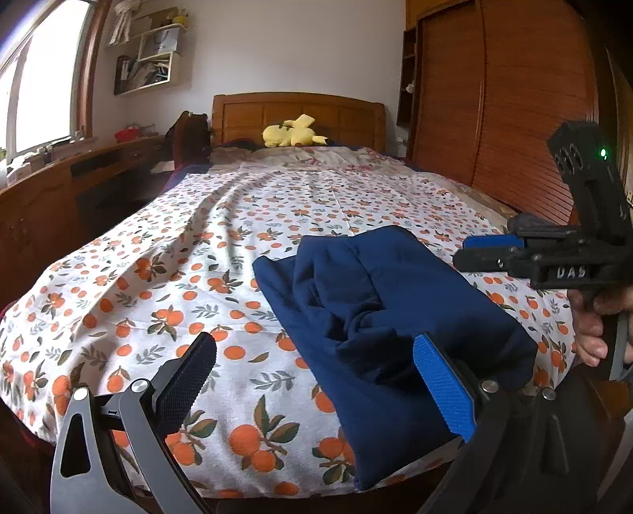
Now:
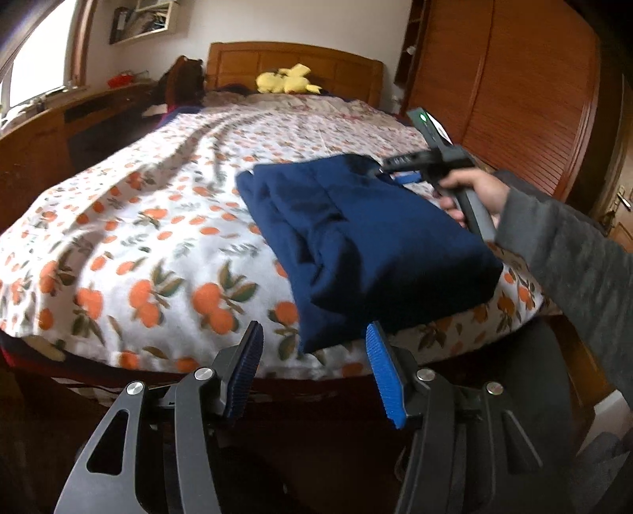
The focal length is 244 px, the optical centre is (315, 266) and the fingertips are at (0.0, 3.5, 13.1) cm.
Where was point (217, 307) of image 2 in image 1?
[257, 449]
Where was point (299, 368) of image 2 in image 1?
[344, 488]
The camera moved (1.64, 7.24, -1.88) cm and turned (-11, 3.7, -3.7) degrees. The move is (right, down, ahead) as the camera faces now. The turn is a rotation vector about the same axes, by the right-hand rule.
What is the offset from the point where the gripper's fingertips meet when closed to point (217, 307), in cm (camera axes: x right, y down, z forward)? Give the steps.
Match in image 1: (257, 449)
Lens distortion: too large to triangulate
Depth by eye ≈ 18.0 cm
Right of the camera ≈ -7.7 cm
Down from the camera ≈ 3.2 cm
Offset = (right, down, depth) - fingertips = (-7.7, 3.2, 18.0) - (0.0, 3.5, 13.1) = (-7.7, -0.3, 4.9) cm
Between the fingers? no
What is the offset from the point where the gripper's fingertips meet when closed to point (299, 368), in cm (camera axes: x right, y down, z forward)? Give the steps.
Match in image 1: (344, 488)
Lens distortion: too large to triangulate
Depth by eye ≈ 19.5 cm
Right of the camera ≈ -1.3 cm
Down from the camera ≈ 8.8 cm
Offset = (right, down, depth) - fingertips = (-1.3, 8.8, 19.5) - (0.0, 3.5, 13.1) = (-1.3, 5.3, 6.4) cm
Between the fingers? no
